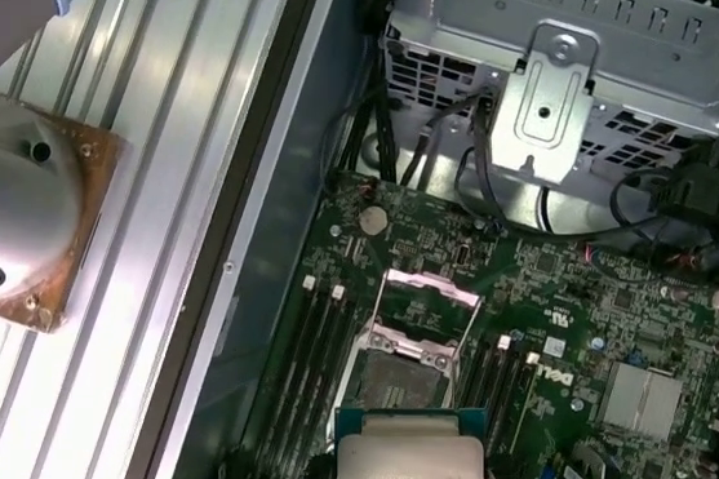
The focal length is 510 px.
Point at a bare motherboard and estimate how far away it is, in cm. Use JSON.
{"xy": [593, 356], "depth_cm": 34.7}
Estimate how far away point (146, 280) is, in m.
0.387
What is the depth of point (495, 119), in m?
0.281
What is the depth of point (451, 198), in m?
0.372
